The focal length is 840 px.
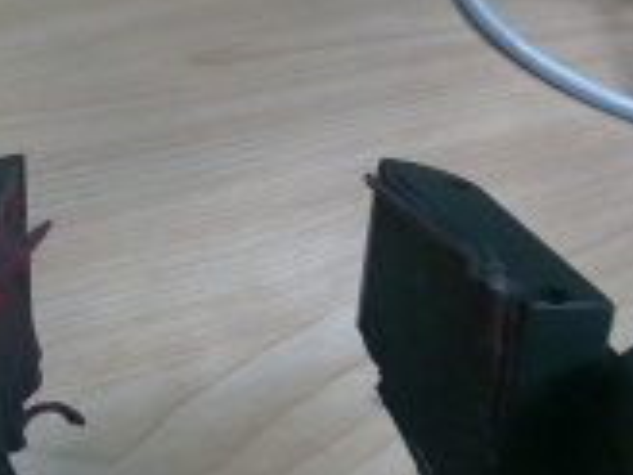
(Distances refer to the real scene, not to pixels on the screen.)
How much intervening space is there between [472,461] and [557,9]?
0.821ft

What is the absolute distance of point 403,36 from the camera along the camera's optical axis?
27.7cm

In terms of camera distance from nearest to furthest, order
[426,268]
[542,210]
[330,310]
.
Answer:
[426,268] → [330,310] → [542,210]

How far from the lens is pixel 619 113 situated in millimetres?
271

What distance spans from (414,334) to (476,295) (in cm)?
1.4

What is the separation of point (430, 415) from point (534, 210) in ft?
0.49

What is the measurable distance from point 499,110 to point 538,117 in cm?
1.1

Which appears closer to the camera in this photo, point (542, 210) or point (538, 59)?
point (542, 210)

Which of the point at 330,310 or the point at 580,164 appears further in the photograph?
the point at 580,164

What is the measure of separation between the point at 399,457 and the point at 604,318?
10.2 centimetres

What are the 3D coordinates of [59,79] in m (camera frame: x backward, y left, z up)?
(-0.226, 0.072, 0.045)

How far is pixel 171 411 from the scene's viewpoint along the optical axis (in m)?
0.17

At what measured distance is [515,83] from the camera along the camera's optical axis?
0.894 feet

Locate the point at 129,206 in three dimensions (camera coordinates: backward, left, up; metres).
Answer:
(-0.201, 0.046, 0.008)

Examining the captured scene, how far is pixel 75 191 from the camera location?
20.0cm

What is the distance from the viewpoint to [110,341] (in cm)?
17.5

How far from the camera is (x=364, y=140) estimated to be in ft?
0.78

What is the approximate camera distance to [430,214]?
96mm

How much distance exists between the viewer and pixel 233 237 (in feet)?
0.67

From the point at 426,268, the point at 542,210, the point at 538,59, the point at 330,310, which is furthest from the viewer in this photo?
the point at 538,59

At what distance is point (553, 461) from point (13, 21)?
0.681ft

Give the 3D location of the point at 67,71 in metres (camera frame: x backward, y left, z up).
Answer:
(-0.229, 0.070, 0.047)
